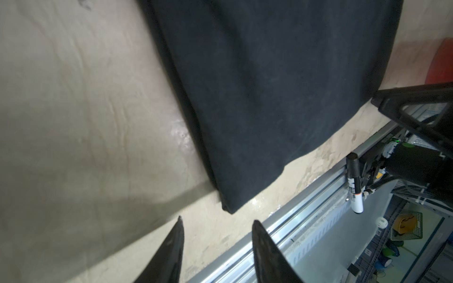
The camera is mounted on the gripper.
Distance the end effector must still advance to draw level with the cloth located at (269, 85)? I need it in m. Tell me briefly. -> The cloth located at (269, 85): 0.040 m.
What's the vertical misalignment between the gripper heading and the cloth located at (269, 85), seen in the wrist cam? I need it in m. Tell me briefly. -> Should be 0.070 m up.
I need to center on the cloth located at (269, 85). Shift left or right? Tell me briefly. -> My answer: right.
